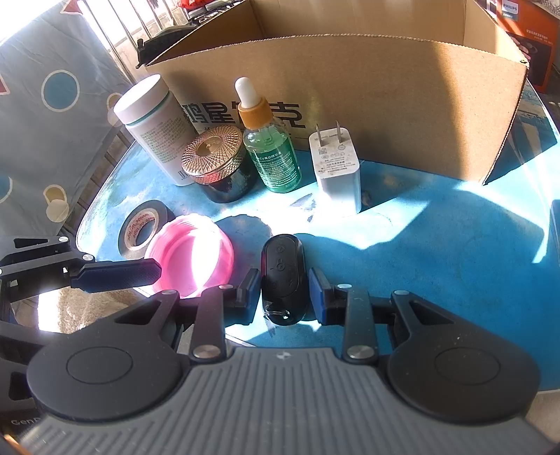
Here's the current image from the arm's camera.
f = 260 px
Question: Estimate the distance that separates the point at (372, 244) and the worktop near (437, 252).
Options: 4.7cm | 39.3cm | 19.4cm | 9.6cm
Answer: 4.7cm

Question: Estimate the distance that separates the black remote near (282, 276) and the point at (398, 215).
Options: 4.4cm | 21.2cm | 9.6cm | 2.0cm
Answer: 9.6cm

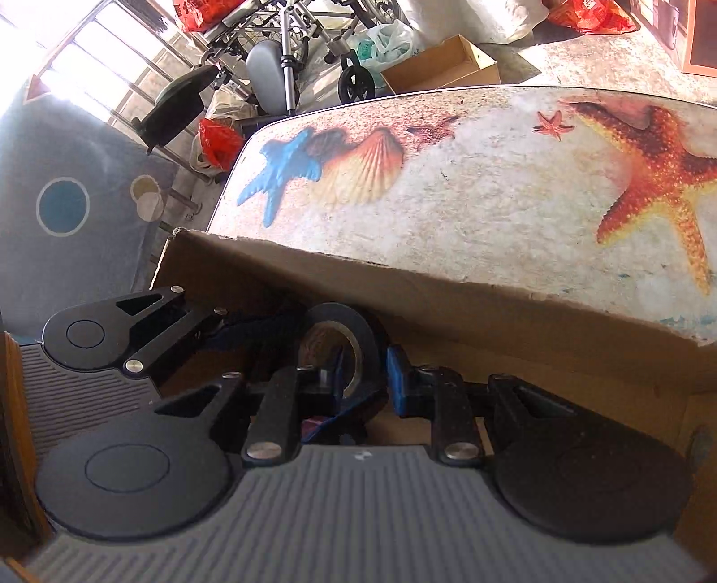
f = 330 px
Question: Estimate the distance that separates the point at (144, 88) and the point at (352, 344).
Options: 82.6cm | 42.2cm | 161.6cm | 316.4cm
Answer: 161.6cm

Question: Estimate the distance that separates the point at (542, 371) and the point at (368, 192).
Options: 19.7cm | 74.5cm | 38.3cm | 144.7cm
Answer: 19.7cm

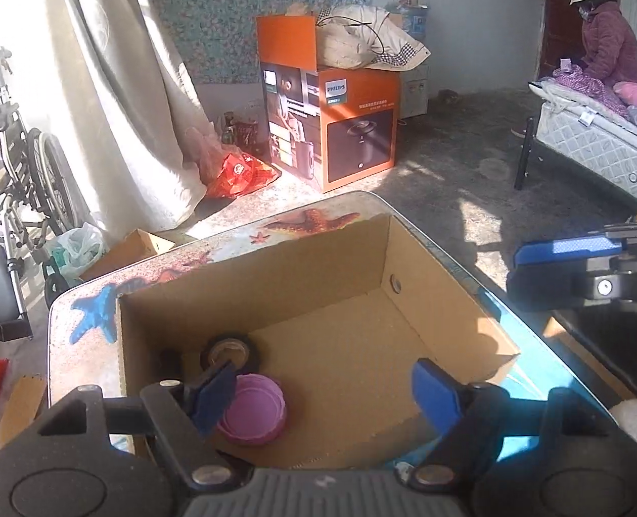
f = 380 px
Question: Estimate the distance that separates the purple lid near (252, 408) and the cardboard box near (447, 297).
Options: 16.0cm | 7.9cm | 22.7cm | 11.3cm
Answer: 22.7cm

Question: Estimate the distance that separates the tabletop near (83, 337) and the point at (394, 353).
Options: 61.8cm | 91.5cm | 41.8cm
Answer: 41.8cm

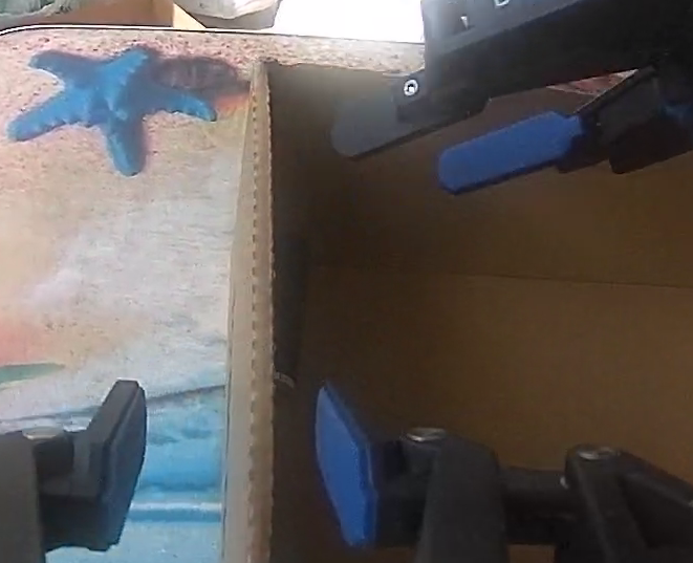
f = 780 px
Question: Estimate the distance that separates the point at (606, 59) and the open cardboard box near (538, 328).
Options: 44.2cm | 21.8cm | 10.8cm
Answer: 21.8cm

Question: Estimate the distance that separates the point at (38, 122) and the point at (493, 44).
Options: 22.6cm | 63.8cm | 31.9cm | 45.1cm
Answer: 31.9cm

